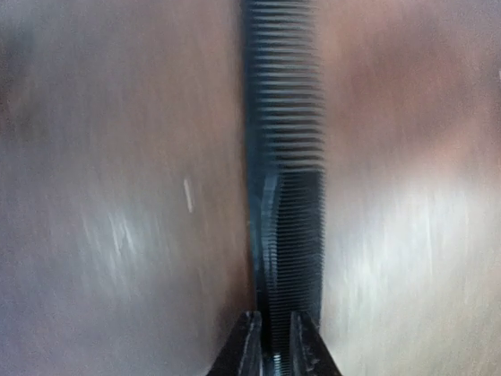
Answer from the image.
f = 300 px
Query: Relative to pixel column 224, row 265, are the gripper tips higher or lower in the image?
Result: lower
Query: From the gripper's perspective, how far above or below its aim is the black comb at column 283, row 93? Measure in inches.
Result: 2.8 in up
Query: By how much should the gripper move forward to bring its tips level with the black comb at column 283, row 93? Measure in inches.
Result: 1.0 in
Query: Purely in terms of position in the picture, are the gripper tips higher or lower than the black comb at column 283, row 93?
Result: lower
